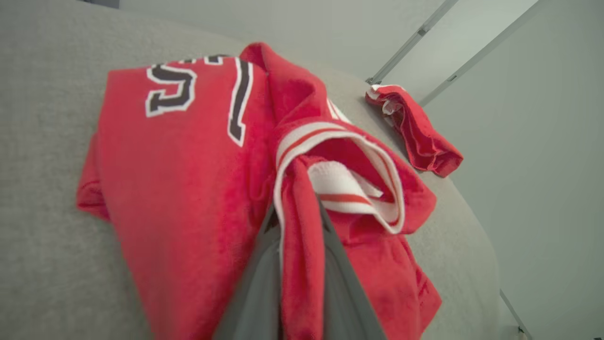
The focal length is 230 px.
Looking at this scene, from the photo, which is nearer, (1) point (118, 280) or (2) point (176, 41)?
(1) point (118, 280)

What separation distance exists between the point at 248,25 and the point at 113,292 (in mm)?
710

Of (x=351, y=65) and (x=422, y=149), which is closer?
(x=422, y=149)

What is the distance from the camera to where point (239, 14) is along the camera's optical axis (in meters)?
0.581

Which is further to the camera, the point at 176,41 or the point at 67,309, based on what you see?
the point at 176,41

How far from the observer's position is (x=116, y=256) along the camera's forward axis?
0.307ft

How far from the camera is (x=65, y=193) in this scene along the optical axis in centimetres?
9.4

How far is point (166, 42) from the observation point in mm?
198

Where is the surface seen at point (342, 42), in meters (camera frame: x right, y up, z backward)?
(0.136, 0.499, -0.839)

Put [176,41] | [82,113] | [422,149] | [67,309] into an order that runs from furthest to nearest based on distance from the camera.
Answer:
[422,149], [176,41], [82,113], [67,309]

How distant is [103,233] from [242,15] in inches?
26.39

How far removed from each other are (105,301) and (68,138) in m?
0.081

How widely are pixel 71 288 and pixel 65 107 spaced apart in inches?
3.68

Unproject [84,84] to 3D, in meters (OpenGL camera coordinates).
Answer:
(-0.128, 0.055, -0.128)

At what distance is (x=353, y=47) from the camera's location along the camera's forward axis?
87.3cm

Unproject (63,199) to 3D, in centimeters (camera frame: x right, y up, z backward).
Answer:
(-10.3, -0.9, -9.3)

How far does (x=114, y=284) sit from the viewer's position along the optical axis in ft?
0.289

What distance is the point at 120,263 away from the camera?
9.3 centimetres

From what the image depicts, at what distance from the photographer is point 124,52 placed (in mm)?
161

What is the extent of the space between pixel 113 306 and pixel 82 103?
0.109 metres

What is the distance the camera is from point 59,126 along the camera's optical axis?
0.352 feet

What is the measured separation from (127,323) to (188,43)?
0.763ft

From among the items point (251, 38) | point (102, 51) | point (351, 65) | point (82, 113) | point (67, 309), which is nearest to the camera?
point (67, 309)
